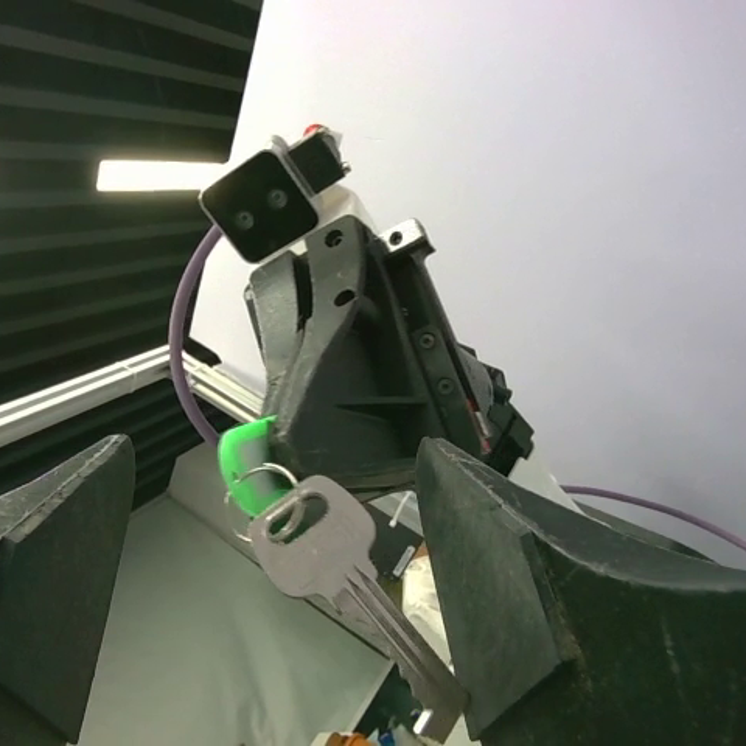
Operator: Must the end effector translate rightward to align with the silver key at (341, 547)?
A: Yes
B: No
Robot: A
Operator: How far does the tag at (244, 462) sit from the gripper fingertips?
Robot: 0.011 m
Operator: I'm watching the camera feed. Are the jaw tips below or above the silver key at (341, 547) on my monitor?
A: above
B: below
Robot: A
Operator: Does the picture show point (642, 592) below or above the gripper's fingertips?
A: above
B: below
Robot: B
